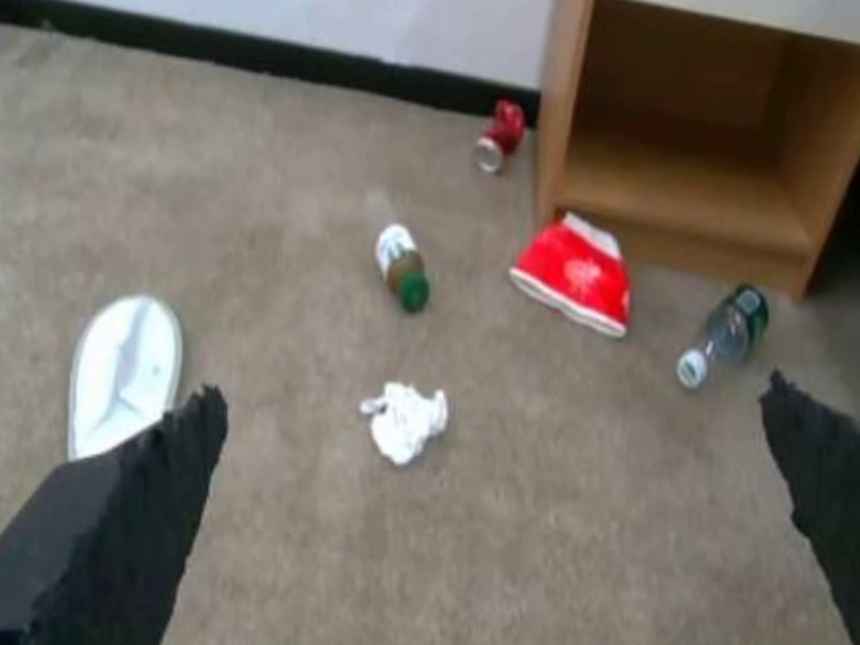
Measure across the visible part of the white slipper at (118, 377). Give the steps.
Real size ≈ 10.5 cm
Endpoints: (71, 376), (177, 380)
Apparent size = √((177 - 71)² + (380 - 376)²) = 106 px
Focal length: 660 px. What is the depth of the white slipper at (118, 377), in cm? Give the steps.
Distance = focal length · real size / apparent size = 660 · 10.5 / 106 = 65.4 cm
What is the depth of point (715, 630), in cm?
63.0
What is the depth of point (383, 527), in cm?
65.1
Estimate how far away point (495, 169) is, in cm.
108.9
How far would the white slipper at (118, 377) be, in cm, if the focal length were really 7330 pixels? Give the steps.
Distance = focal length · real size / apparent size = 7330 · 10.5 / 106 = 726.1 cm
